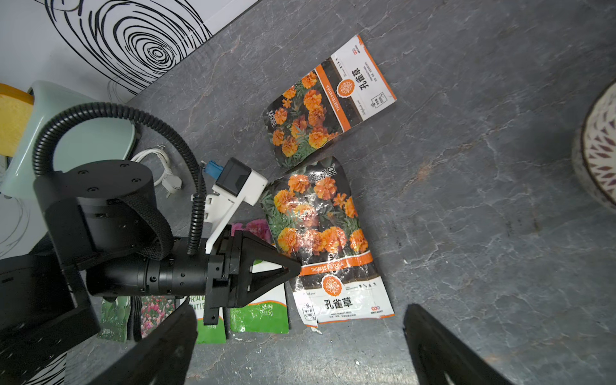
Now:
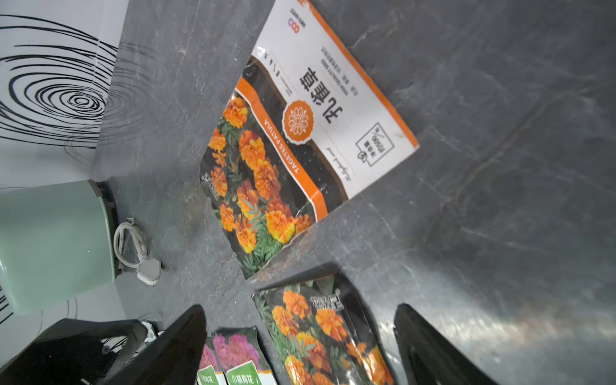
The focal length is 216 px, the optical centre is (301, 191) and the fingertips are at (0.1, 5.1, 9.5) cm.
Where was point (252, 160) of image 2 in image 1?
[310, 105]
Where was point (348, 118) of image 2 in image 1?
[370, 89]
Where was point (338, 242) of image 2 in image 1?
[350, 146]
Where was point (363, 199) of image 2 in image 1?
[368, 125]
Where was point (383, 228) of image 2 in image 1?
[374, 137]
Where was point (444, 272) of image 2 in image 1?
[397, 153]
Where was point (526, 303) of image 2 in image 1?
[424, 161]
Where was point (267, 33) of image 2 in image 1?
[340, 51]
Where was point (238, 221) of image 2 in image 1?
[286, 139]
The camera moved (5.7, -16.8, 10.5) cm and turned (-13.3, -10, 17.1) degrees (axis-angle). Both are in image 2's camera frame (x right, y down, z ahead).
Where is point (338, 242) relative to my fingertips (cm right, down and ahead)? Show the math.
Match in image 1: (350, 146)
Lens distortion: small
Corrected for the turn = (350, 146) rotated by (13.3, 10, -17.1) degrees = (372, 65)
Disparity in y = 65 - 242 = -177 px
Pixels from centre = 65 - 191 = -126 px
Depth = (focal length · move down - pixels from centre · move ahead) / disparity = (216 · (-16.8) - (-126) · 10.5) / (-177) = (-3628.8 - (-1323)) / (-177) = -2305.8 / (-177) = 13.0 cm
Right of the camera ≈ 2.2 cm
Down from the camera ≈ 2.9 cm
Offset = (right, down, depth) - fingertips = (2.2, 2.9, 13.0) - (0.1, 5.1, 9.5) = (2.1, -2.2, 3.5) cm
Between the fingers? no
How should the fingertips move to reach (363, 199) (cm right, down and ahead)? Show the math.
Match in image 1: (368, 125)
Lens distortion: small
Corrected for the turn = (368, 125) rotated by (13.3, 10, -17.1) degrees = (387, 31)
Disparity in y = 31 - 199 = -168 px
Pixels from centre = 31 - 191 = -160 px
Depth = (focal length · move down - pixels from centre · move ahead) / disparity = (216 · (-16.8) - (-160) · 10.5) / (-168) = (-3628.8 - (-1680)) / (-168) = -1948.8 / (-168) = 11.6 cm
Right of the camera = (x - centre x) · depth / focal length = (363 - 301) · 11.6 / 216 = 3.3 cm
Down from the camera = (y - centre y) · depth / focal length = (199 - 191) · 11.6 / 216 = 0.4 cm
Offset = (right, down, depth) - fingertips = (3.3, 0.4, 11.6) - (0.1, 5.1, 9.5) = (3.2, -4.7, 2.1) cm
Between the fingers? no
